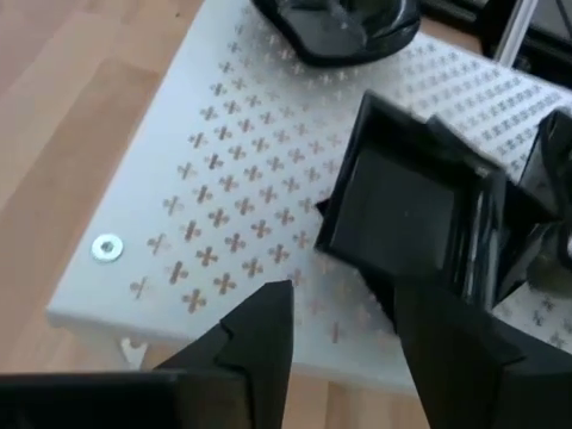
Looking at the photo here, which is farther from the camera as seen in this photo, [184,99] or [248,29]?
[248,29]

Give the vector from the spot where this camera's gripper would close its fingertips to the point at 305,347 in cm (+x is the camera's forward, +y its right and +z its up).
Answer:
(1.5, -0.9, -2.3)

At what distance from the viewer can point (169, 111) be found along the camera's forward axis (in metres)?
0.160

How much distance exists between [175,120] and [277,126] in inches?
1.68

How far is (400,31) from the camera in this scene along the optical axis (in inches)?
7.34

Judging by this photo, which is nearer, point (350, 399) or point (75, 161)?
point (350, 399)

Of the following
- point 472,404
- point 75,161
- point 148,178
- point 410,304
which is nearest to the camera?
point 472,404

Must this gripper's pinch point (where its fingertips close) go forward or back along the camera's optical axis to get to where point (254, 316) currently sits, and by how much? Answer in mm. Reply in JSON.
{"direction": "back", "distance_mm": 31}

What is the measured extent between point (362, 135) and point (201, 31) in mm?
105

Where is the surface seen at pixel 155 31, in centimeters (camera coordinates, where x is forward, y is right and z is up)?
(38.3, -12.7, 17.9)

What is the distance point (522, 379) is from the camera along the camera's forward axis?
0.050 metres

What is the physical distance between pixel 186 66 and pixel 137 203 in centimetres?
7.5

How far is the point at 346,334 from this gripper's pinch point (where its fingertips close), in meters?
0.030

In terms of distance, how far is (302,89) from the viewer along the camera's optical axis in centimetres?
18.8

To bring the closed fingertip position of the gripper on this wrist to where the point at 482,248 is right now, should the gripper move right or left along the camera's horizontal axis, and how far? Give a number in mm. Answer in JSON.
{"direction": "right", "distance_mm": 51}

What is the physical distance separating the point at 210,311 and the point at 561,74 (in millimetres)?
689

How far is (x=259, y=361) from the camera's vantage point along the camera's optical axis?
6.5 cm

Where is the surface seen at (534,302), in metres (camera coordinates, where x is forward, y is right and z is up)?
(0.158, 0.106, -0.037)

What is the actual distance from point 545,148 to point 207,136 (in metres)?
0.142

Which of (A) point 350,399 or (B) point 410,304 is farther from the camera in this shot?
(A) point 350,399

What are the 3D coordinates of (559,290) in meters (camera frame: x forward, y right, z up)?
(0.147, 0.109, -0.030)

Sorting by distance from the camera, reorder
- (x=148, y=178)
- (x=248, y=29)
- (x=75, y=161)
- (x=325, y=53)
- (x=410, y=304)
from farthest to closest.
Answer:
(x=75, y=161)
(x=248, y=29)
(x=325, y=53)
(x=148, y=178)
(x=410, y=304)

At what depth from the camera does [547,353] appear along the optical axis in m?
0.059

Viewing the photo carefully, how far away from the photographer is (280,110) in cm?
17.7

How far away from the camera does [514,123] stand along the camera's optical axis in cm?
22.5

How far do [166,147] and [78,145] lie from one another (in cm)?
18.6

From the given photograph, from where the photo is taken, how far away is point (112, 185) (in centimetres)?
13.6
